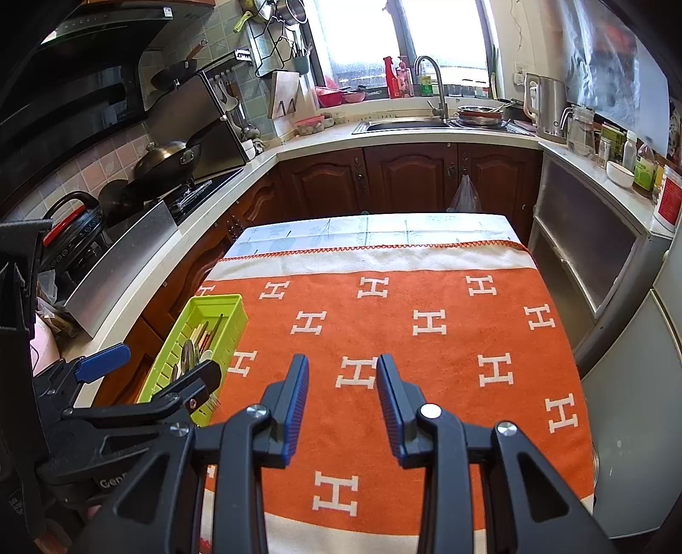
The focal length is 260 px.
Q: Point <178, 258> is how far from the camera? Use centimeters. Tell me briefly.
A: Point <178, 258> has a depth from the camera of 49.9 cm.
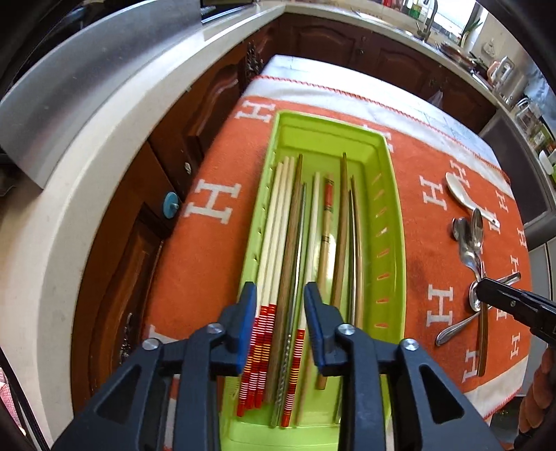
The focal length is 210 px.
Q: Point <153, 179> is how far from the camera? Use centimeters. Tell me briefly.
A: Point <153, 179> has a depth from the camera of 21.7 cm.
